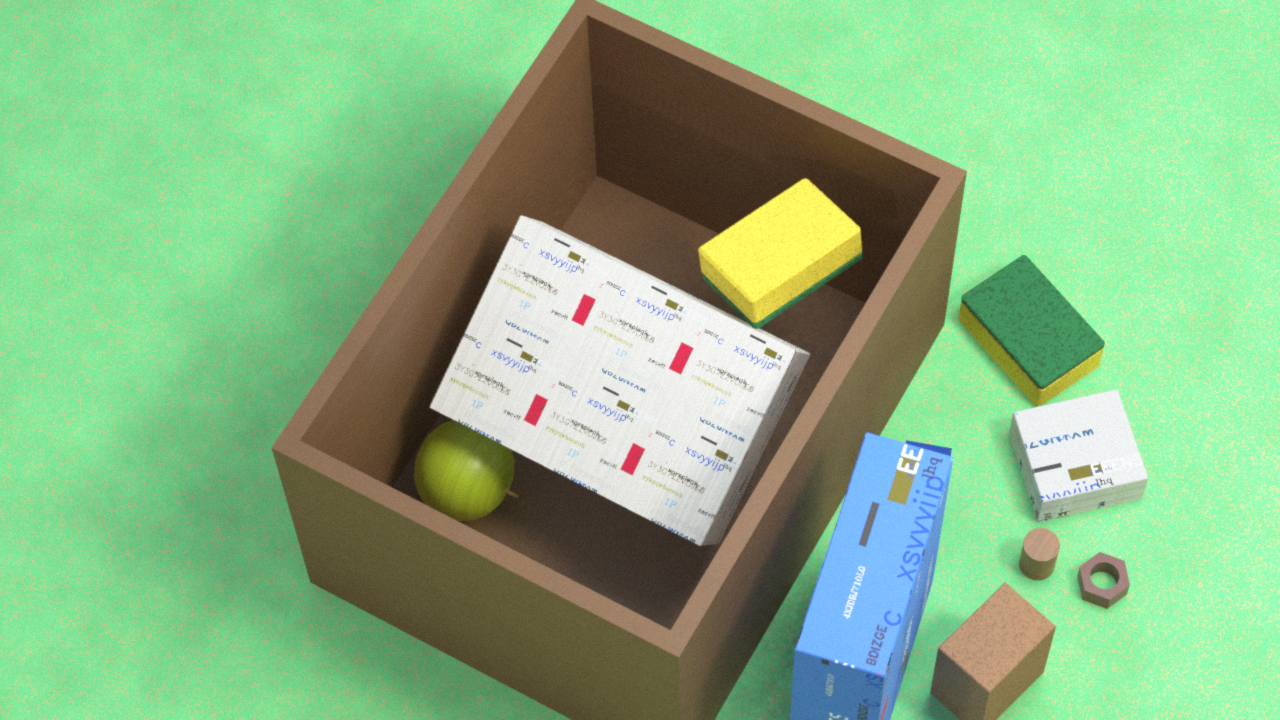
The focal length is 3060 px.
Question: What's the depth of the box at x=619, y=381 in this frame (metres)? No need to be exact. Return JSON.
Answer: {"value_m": 2.1}

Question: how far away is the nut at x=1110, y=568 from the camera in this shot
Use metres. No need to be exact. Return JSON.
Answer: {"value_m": 2.2}

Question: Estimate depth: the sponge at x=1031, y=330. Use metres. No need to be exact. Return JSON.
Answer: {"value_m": 2.2}

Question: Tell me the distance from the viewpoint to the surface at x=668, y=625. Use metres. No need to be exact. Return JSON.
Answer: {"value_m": 2.1}

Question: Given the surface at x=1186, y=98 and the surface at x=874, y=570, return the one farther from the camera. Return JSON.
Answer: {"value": "surface at x=1186, y=98"}

